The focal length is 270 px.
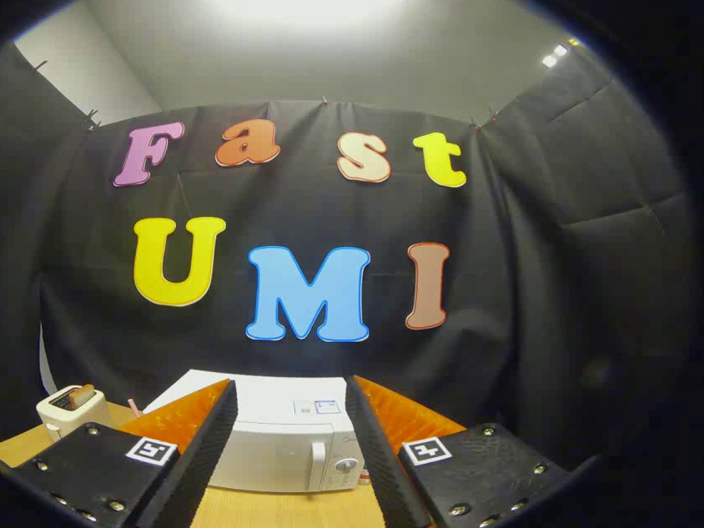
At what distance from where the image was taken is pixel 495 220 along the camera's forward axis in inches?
34.96

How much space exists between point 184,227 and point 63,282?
1.737ft

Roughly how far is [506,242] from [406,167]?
463 millimetres

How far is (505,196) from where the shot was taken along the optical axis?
0.90 m

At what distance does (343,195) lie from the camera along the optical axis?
32.23 inches

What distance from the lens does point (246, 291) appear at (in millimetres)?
702

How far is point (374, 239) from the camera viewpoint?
2.643ft

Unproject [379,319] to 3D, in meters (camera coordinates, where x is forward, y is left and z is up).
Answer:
(0.762, -0.081, -0.177)

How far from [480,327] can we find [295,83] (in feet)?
6.83

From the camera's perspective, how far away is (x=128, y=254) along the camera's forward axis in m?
0.63

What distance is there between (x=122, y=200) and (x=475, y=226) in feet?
3.98

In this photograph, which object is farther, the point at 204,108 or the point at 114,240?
the point at 204,108

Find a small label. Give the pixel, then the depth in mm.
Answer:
(319, 407), 458 mm

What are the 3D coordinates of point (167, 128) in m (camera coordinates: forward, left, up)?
(0.756, 0.674, 0.625)

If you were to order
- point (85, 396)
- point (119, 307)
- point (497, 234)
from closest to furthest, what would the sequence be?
point (85, 396), point (119, 307), point (497, 234)

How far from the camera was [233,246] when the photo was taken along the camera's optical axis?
72.1 cm

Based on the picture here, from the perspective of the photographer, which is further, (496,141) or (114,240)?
(496,141)

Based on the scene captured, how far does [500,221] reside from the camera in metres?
0.89

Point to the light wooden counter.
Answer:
(255, 525)

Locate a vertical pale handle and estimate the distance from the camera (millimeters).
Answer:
(318, 465), 337 millimeters
